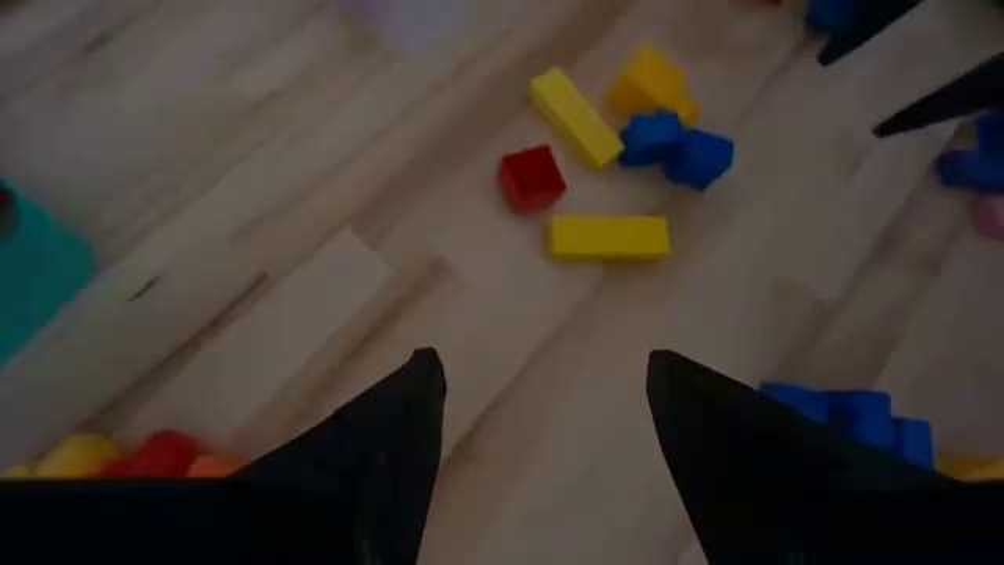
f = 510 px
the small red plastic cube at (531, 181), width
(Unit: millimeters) About 36 millimeters across.
